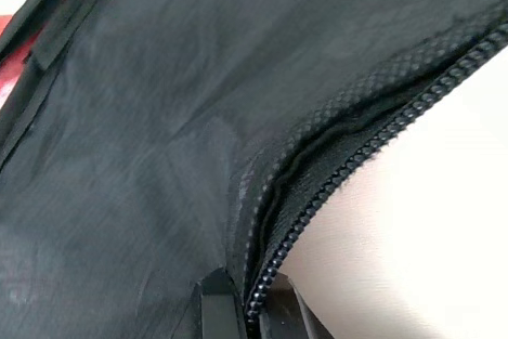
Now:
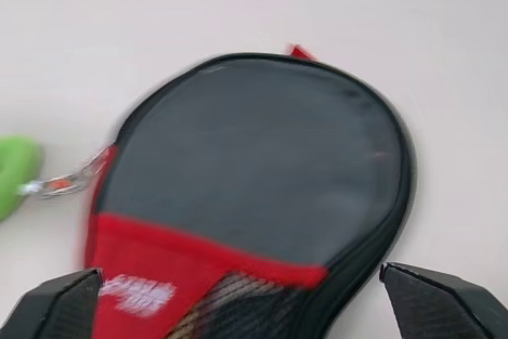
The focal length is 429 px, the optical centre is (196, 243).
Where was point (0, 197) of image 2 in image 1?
out of view
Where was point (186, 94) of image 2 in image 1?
out of view
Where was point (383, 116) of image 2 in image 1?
out of view
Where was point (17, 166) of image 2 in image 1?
out of view
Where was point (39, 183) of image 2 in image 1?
out of view
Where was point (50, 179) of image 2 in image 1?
out of view
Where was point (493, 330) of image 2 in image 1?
on the gripper
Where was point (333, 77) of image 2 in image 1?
out of view
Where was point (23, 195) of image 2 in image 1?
out of view
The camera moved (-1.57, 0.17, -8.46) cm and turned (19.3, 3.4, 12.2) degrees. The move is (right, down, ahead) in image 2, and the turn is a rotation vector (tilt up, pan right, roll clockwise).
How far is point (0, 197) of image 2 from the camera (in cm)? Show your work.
Match in image 1: out of view, so can't triangulate
Depth by eye ≈ 25.8 cm
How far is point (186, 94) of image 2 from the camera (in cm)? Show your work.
Match in image 1: out of view, so can't triangulate
Depth by eye ≈ 29.6 cm
